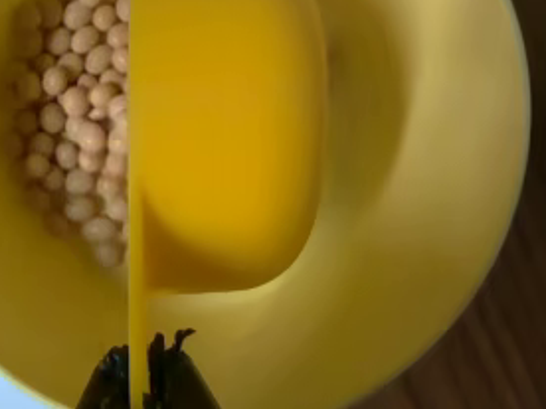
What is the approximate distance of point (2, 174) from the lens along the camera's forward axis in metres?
0.15

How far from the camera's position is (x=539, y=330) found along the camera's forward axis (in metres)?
0.24

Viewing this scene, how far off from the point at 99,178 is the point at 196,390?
8.8 centimetres

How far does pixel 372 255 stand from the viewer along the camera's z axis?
0.516 feet

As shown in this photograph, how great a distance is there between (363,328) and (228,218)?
2.02 inches

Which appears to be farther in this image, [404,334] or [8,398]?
[8,398]

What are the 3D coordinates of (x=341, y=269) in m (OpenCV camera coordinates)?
(0.015, 0.015, 0.161)

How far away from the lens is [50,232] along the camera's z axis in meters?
0.16

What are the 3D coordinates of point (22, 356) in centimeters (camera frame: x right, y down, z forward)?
(-5.3, 3.3, 13.0)

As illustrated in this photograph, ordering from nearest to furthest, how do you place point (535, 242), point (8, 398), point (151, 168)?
point (151, 168) → point (8, 398) → point (535, 242)

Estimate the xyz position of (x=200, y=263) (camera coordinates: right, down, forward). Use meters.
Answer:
(-0.013, 0.010, 0.113)

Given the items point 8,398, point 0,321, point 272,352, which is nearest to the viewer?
point 0,321

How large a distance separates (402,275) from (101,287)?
7.1cm

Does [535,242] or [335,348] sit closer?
[335,348]

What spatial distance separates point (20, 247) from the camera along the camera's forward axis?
146 millimetres

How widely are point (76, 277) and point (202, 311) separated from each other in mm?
34

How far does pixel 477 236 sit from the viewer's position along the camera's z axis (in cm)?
14.0

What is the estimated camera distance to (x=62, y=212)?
15.7 cm

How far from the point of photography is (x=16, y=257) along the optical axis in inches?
5.66

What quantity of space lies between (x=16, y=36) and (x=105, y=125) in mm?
31

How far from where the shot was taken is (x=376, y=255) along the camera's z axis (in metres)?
0.16

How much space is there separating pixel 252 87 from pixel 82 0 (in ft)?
0.21

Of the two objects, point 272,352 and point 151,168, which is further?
point 272,352
